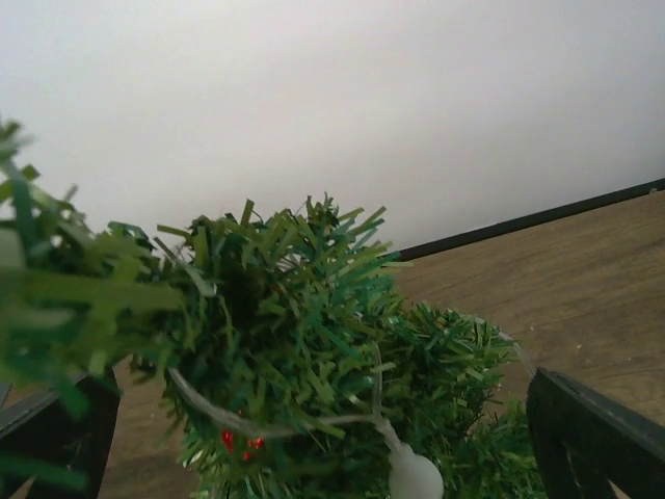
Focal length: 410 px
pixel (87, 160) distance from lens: 499 millimeters
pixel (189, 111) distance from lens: 475 millimeters
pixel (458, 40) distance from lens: 460 millimeters
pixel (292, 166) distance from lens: 548 millimeters
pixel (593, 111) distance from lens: 553 millimeters
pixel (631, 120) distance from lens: 571 millimeters
